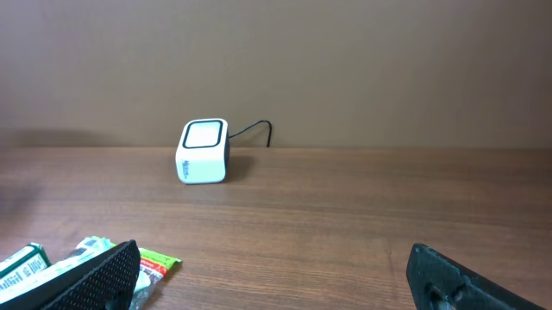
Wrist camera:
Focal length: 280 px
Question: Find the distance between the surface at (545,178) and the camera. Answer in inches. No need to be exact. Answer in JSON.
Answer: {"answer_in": 18}

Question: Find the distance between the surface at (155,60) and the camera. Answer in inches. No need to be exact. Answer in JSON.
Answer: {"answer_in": 24}

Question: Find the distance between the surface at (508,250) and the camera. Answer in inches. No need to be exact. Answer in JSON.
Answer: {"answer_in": 13}

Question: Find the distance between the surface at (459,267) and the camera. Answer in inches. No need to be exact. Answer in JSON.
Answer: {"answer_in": 3}

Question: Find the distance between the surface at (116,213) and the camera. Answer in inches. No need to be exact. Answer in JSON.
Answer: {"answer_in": 18}

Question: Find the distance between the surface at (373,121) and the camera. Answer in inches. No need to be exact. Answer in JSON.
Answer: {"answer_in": 23}

